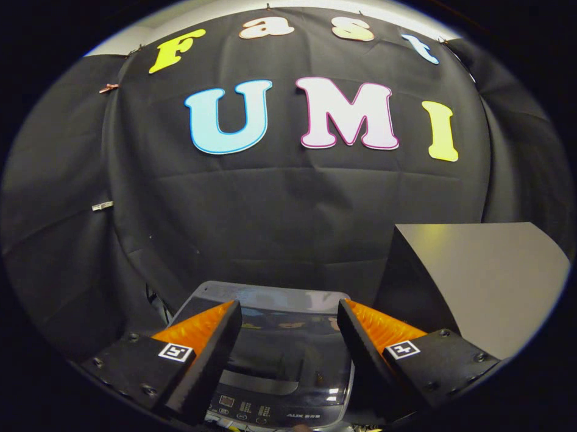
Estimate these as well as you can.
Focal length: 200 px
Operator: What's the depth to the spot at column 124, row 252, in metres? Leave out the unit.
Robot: 0.718
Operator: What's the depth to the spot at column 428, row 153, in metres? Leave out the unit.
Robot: 0.604
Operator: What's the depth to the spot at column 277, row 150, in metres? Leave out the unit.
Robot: 0.631
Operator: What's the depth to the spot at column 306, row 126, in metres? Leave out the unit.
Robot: 0.603
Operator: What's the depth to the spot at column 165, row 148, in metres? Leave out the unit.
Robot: 0.628
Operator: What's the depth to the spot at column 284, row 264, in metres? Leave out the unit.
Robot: 0.751
